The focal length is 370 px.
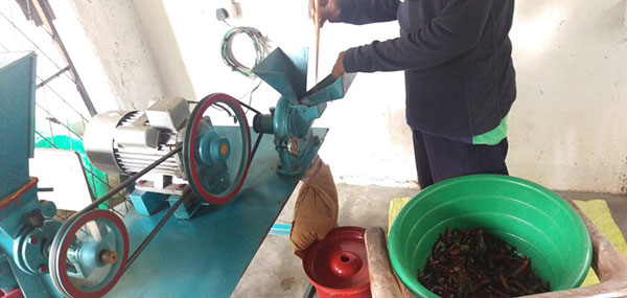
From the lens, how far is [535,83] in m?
1.90

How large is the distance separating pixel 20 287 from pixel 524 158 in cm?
235

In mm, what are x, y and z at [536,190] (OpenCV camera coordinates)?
(537, 101, 881)

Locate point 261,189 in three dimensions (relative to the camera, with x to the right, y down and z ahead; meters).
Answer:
(-0.19, 0.15, 1.35)

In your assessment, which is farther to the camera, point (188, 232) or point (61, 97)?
point (61, 97)

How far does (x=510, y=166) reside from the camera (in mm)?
2215

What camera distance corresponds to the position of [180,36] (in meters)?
2.28

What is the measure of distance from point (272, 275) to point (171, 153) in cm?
119

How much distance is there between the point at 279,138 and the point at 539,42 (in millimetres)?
1403

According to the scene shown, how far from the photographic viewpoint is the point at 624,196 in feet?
6.94

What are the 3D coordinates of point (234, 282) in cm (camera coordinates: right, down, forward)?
(-22, 38, 103)

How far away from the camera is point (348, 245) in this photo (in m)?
1.70

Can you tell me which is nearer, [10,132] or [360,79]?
[10,132]

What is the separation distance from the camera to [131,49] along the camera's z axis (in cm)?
224

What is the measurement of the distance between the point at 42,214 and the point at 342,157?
6.07 feet

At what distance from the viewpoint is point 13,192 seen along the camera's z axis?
32.5 inches

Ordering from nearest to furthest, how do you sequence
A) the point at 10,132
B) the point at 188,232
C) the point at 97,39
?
the point at 10,132, the point at 188,232, the point at 97,39

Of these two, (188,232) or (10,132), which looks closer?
(10,132)

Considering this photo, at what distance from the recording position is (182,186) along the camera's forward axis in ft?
4.07

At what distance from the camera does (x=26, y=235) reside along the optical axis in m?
0.83

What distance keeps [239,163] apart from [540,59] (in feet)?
5.14

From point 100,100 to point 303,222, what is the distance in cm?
145

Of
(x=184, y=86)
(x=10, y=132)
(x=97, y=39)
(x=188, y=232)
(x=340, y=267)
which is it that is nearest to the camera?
(x=10, y=132)
